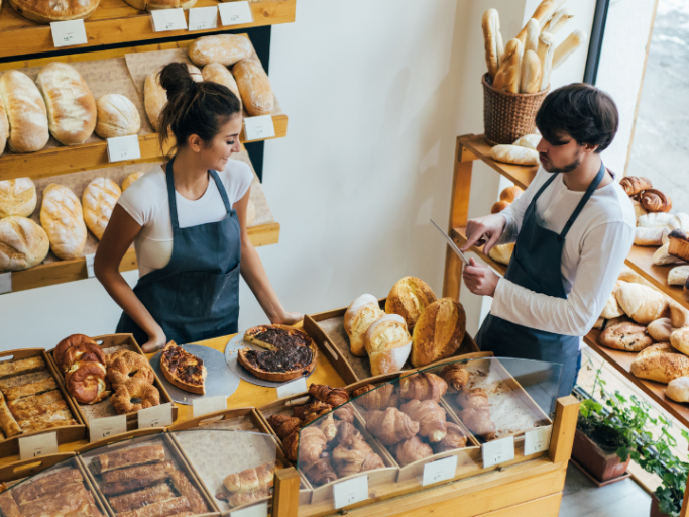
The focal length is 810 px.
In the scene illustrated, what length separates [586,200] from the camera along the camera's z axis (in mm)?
2284

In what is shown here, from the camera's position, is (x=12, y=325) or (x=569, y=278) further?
(x=12, y=325)

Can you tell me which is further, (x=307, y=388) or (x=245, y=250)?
(x=245, y=250)

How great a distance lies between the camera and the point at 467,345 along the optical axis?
2432mm

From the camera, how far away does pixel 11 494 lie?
158cm

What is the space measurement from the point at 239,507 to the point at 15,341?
7.74ft

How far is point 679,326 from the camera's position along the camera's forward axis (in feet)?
9.94

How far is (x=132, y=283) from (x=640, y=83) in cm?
253

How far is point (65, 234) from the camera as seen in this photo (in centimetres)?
282

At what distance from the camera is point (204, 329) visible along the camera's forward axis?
108 inches

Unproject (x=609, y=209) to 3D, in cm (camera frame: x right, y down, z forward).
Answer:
(72, -13, 224)

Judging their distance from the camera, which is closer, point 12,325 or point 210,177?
point 210,177

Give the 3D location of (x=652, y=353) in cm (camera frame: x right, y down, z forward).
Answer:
(107, 33, 287)

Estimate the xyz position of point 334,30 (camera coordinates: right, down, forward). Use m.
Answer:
(-0.05, -1.03, 3.68)

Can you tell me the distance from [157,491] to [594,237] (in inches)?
52.1

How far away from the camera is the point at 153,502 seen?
1680 millimetres

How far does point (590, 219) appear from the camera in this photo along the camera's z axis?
2257 millimetres

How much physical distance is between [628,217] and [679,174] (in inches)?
68.2

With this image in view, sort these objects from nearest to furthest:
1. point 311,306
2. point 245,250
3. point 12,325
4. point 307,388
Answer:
1. point 307,388
2. point 245,250
3. point 12,325
4. point 311,306

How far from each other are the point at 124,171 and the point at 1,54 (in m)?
0.84

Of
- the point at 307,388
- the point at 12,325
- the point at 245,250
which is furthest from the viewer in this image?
the point at 12,325

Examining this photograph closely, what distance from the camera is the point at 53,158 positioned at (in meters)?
2.59

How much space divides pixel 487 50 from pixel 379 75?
0.69 m
